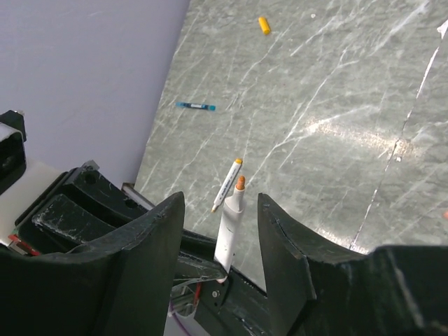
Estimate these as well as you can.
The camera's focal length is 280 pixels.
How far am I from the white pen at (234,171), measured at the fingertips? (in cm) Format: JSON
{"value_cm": 33.7}
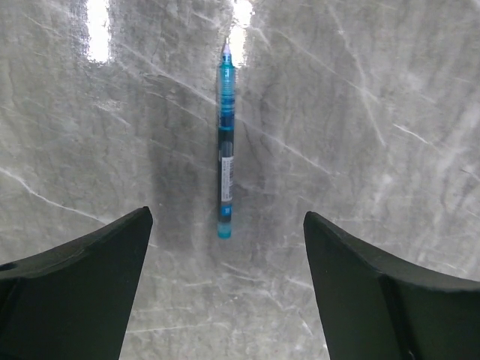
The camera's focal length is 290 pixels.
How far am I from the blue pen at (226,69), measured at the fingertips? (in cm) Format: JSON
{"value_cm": 7.7}
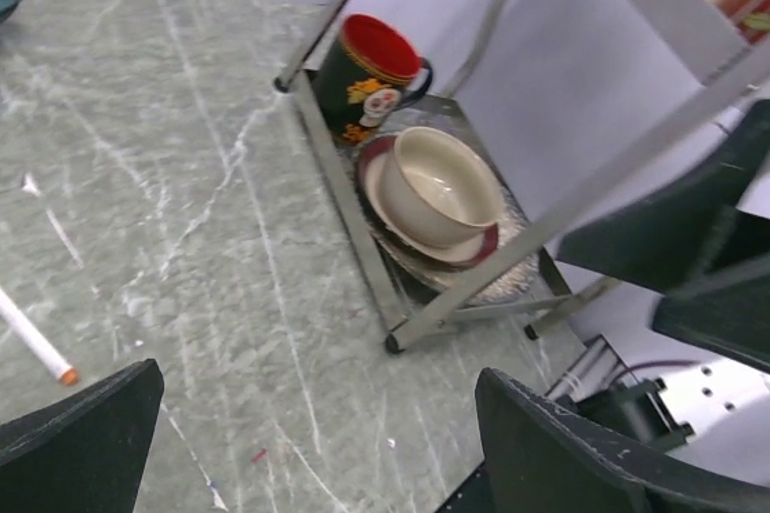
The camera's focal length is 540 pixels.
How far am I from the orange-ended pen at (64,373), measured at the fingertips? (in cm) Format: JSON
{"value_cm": 29.2}
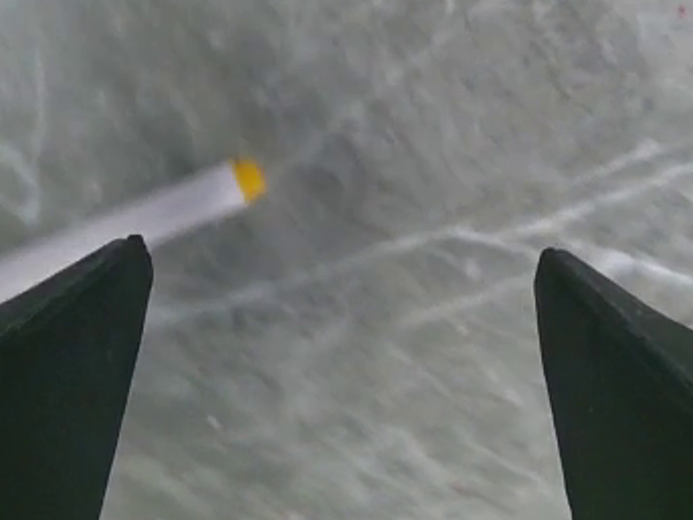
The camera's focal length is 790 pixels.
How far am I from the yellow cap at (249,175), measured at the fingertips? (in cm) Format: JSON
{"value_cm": 8.6}
